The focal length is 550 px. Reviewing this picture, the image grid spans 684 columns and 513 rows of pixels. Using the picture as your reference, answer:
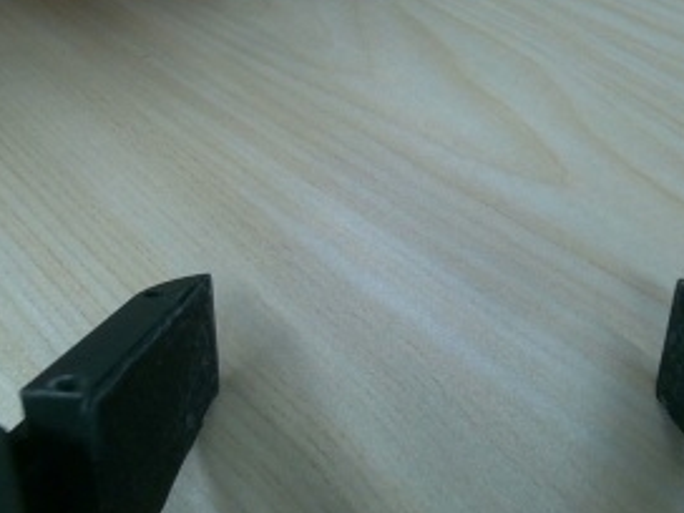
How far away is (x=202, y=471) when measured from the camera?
9.6 centimetres

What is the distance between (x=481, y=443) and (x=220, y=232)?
6.9 cm

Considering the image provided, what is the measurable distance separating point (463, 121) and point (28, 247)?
4.00 inches

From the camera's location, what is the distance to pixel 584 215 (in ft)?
0.382

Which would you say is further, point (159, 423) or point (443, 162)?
point (443, 162)

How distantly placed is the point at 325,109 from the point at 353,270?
4.6 centimetres

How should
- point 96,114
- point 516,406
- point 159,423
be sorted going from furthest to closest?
point 96,114, point 516,406, point 159,423

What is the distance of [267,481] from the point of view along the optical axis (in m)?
0.094

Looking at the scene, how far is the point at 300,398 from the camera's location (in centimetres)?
10.1

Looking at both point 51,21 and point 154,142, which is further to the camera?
point 51,21

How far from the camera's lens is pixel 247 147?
0.132 metres

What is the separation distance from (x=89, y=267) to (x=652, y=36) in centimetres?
15.3

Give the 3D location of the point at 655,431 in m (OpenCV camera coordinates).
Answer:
(0.056, 0.031, 0.093)

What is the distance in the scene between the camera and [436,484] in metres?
0.092

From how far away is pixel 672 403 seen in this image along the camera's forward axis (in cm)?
9.1

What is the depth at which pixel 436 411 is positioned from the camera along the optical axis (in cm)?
9.8

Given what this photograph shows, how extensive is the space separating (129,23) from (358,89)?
0.069 meters

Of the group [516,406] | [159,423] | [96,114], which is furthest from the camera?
[96,114]

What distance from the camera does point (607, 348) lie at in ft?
0.332

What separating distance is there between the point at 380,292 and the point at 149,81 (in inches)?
3.32

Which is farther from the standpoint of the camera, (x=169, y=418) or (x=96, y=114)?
(x=96, y=114)

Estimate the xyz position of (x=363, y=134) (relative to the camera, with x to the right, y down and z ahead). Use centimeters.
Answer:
(0.5, -2.9, 13.1)

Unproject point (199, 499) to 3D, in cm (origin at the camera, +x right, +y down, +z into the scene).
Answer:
(-2.4, 4.1, 9.4)
